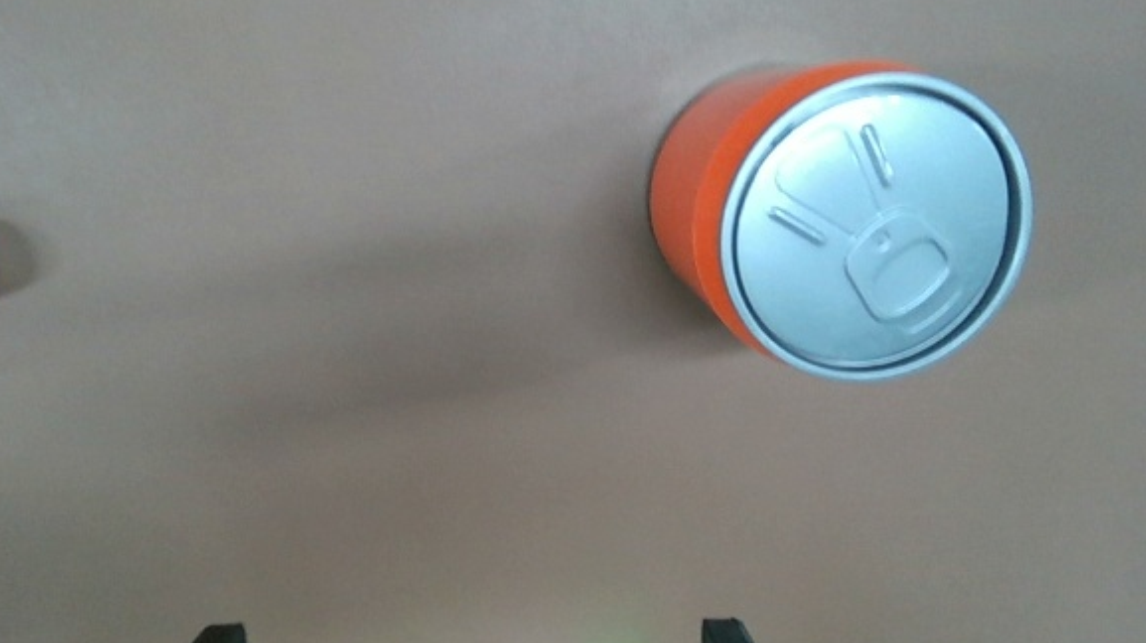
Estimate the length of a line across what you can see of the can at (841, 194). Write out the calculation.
Physical size ≈ 16.9 cm
Endpoints: (841, 64), (841, 378)
Size in pixels = 378 − 64 = 314 px
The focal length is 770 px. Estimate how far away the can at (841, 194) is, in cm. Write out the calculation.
Distance from the camera = focal length × physical size / size in pixels = 770 × 16.9 / 314 = 41.4 cm
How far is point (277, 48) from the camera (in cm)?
57.0
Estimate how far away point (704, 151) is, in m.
0.456
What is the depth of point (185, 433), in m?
0.670
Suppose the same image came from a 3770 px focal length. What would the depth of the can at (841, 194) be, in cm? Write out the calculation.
Distance from the camera = focal length × physical size / size in pixels = 3770 × 16.9 / 314 = 202.9 cm
